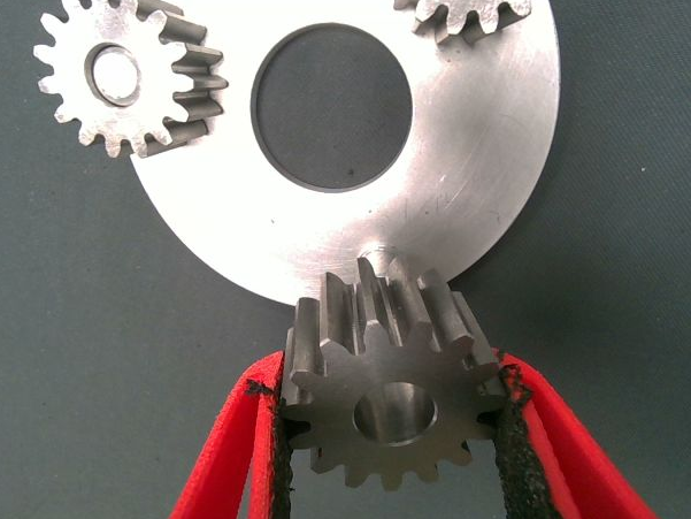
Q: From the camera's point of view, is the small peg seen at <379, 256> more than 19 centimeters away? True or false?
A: False
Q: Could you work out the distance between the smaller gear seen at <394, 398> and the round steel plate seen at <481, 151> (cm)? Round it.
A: 9 centimeters
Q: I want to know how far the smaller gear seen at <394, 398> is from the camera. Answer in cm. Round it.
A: 9 centimeters
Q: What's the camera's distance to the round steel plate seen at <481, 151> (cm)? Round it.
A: 14 centimeters
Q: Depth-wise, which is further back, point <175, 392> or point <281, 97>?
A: Point <175, 392>
